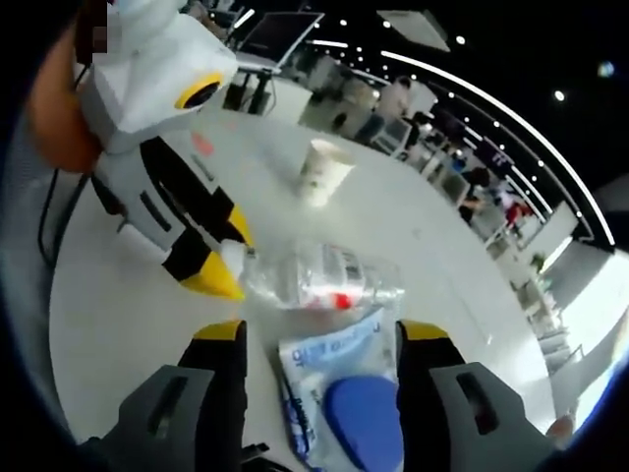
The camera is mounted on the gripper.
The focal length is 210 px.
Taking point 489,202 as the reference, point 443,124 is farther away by 0.6 m.
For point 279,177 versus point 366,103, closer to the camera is point 279,177.
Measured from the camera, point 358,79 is 3.8 m away.
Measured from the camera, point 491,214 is 2.1 m away.
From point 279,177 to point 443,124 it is 3.6 m.
